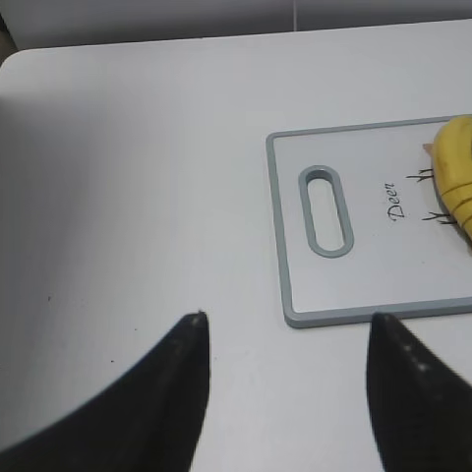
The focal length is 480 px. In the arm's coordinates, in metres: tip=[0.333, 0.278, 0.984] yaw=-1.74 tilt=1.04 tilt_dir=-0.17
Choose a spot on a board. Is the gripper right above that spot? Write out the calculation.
Board: pixel (404, 263)
Going straight down, the gripper lands: below the image
Error right in the image: about 0.104 m
Error up in the image: about 0.178 m
Image right, in the arm's axes = (cos(yaw), sin(yaw)) = (cos(-1.74), sin(-1.74)) = (-0.168, -0.986)
Image up, in the arm's axes = (-sin(yaw), cos(yaw)) = (0.986, -0.168)
Move = error right * image right + error up * image up = 0.104 * (-0.168, -0.986) + 0.178 * (0.986, -0.168) = (0.158, -0.132) m
Target = tip + move = (0.333, 0.278) + (0.158, -0.132) = (0.491, 0.146) m
Length of the move = sqrt(0.158^2 + (-0.132)^2) = 0.206 m
Lined up (within 0.02 m)? 0.206 >= 0.02, so no
